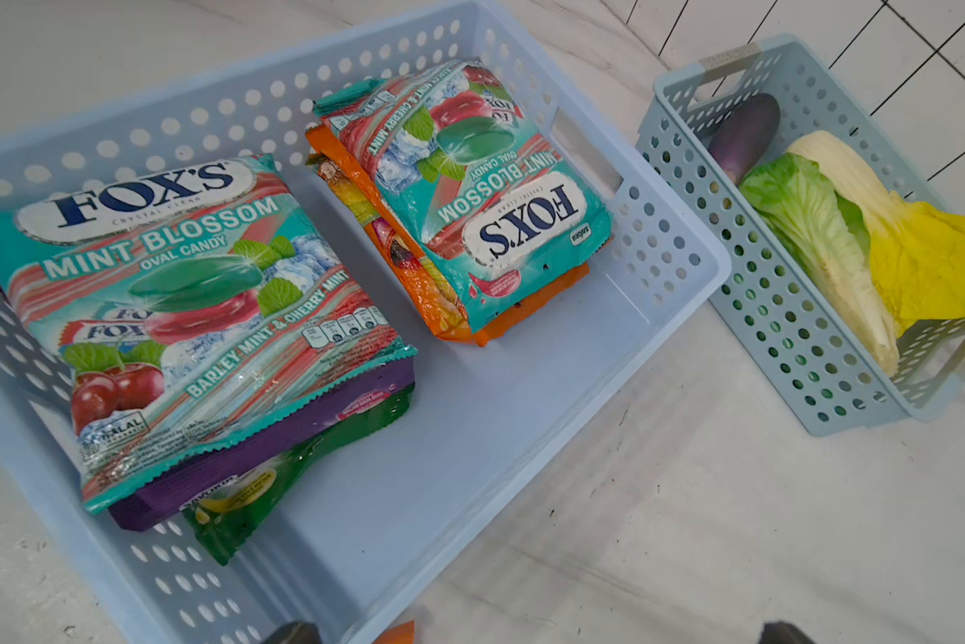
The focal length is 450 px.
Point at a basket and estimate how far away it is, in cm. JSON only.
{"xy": [383, 510], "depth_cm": 26.4}
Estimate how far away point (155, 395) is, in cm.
18.0
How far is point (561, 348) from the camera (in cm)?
33.4
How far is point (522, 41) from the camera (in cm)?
31.8
